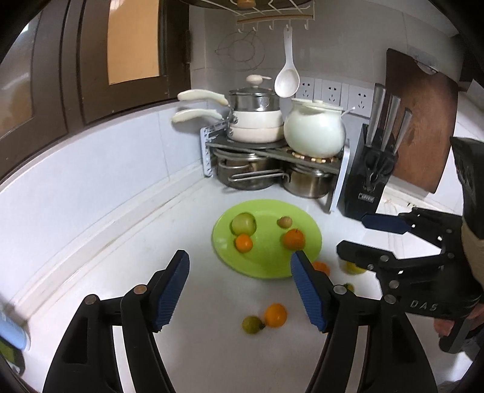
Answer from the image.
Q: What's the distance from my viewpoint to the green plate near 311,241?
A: 35.1 centimetres
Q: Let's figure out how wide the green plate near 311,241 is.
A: 22.5 centimetres
